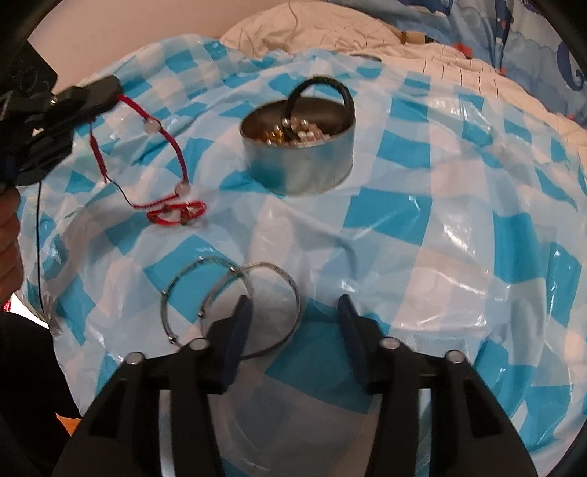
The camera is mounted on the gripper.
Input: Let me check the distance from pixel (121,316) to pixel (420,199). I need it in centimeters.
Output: about 23.1 cm
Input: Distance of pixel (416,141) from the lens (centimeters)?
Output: about 20.7 cm
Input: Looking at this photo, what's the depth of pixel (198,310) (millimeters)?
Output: about 131 mm
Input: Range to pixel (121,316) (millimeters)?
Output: about 125 mm
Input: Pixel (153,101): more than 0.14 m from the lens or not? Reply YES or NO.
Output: YES
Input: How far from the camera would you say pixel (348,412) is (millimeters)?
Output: about 80 mm
